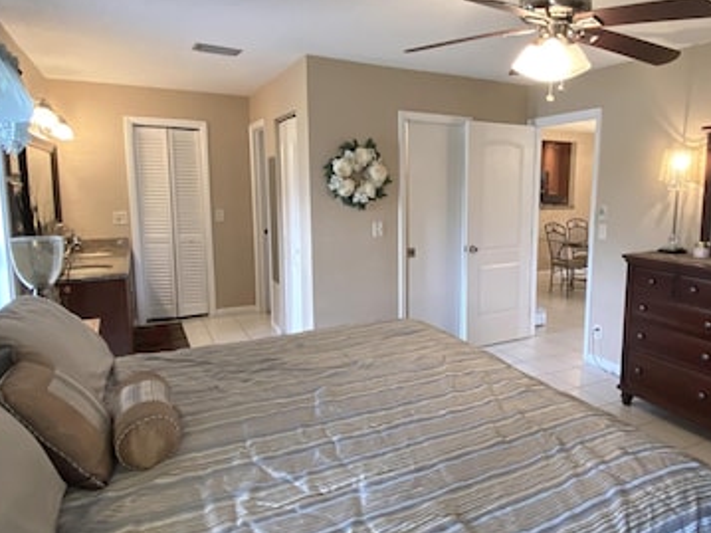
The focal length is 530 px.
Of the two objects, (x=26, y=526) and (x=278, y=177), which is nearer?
(x=26, y=526)

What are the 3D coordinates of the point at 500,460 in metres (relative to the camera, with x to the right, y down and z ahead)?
(0.42, 0.55, 1.46)

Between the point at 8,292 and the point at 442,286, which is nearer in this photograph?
the point at 8,292

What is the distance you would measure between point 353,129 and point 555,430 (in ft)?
9.54

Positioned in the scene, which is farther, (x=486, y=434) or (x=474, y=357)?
(x=474, y=357)

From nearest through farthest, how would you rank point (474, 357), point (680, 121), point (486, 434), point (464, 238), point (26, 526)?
point (26, 526), point (486, 434), point (474, 357), point (680, 121), point (464, 238)

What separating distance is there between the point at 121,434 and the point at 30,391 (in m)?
0.24

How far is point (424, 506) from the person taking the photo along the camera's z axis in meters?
1.28

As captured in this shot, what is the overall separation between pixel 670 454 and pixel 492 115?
3637mm

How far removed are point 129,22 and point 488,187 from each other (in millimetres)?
2817

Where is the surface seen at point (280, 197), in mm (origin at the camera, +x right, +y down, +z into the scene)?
(-616, -621, 4924)

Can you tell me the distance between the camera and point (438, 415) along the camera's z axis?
1.76m

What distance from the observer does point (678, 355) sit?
9.64 feet

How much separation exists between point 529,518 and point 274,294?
4552 millimetres

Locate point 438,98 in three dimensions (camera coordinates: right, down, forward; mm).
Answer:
(712, -1380, 4283)

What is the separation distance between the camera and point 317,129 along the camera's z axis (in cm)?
389

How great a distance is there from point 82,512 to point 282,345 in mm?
1282

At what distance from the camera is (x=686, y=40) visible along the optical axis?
304 centimetres

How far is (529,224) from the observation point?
4.74 meters

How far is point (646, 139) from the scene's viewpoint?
3.52m

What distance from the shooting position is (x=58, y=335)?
184cm

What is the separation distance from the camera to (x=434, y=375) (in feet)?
6.91

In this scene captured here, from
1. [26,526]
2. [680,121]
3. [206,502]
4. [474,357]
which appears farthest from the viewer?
[680,121]
